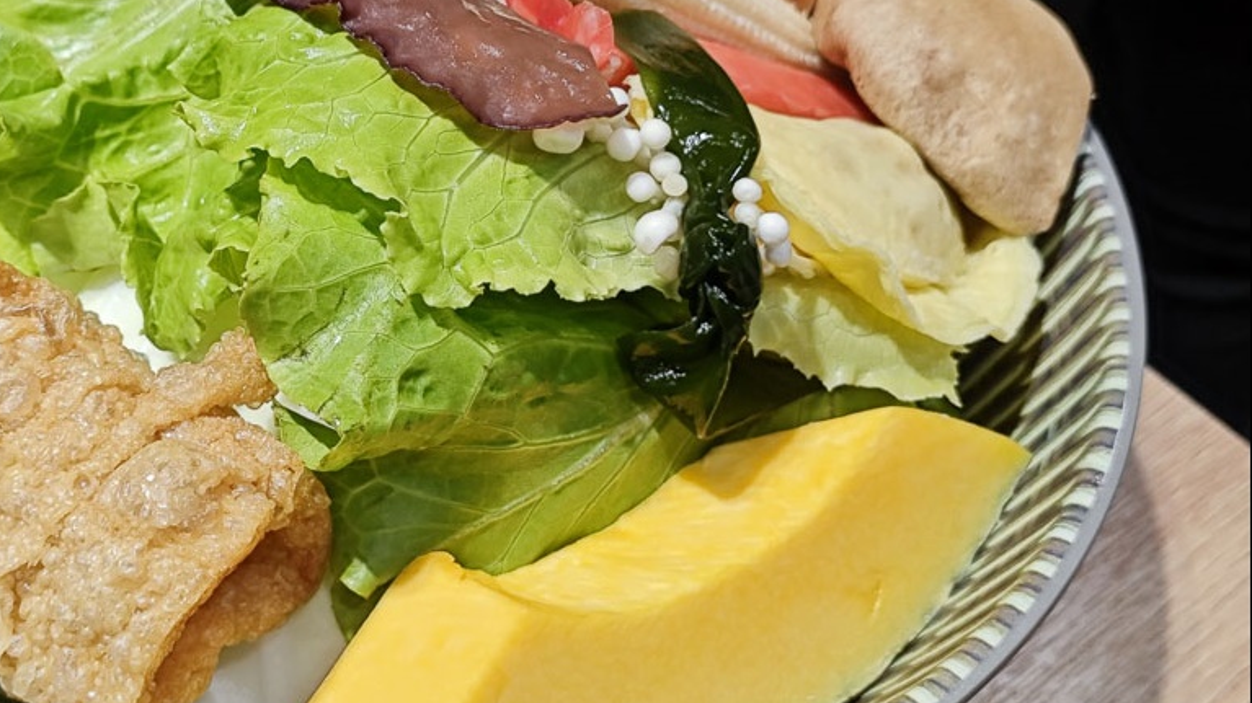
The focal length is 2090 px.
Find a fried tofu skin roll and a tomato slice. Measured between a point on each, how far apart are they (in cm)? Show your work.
Fried tofu skin roll: at (56, 493), depth: about 28.4 cm
Tomato slice: at (787, 87), depth: about 34.0 cm
Offset across the image: about 12.5 cm
Depth offset = 34.0 - 28.4 = 5.6 cm
Straight-line distance = sqrt(offset across the image^2 + depth offset^2) = sqrt(12.5^2 + 5.6^2) = 13.7 cm
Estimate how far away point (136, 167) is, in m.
0.326
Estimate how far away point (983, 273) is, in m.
0.340
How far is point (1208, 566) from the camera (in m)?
0.361
